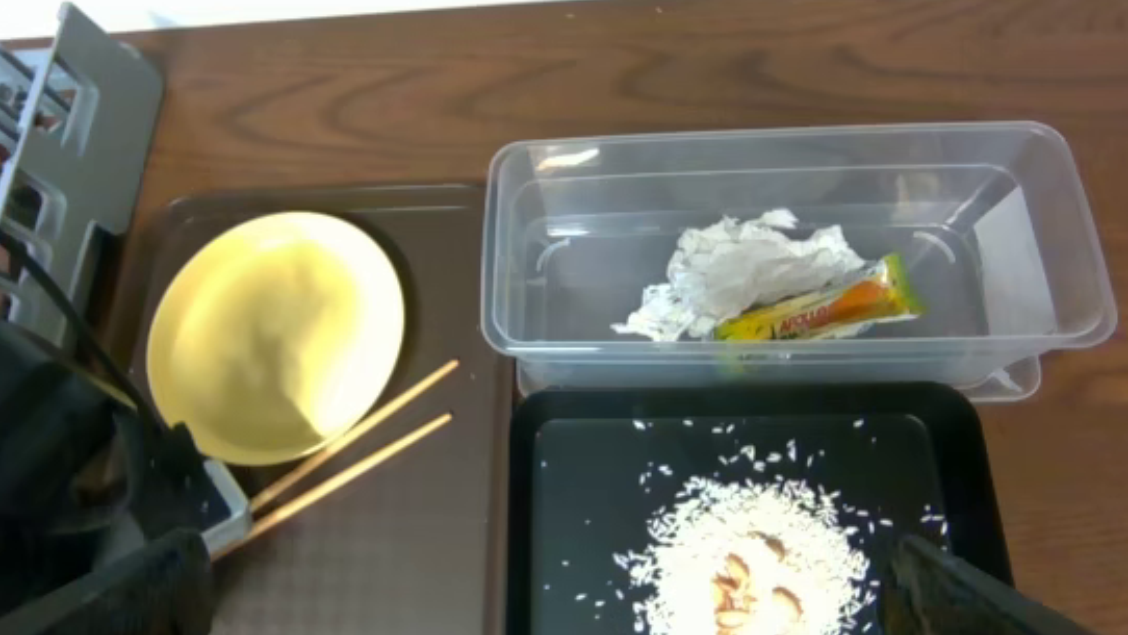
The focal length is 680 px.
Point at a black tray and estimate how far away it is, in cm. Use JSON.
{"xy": [565, 452], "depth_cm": 43.5}
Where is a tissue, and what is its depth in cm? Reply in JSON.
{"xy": [741, 265], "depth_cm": 44.0}
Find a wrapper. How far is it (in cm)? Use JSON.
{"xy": [816, 302], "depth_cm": 42.7}
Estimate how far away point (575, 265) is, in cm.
47.4
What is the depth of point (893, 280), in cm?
42.6
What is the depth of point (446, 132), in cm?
53.1
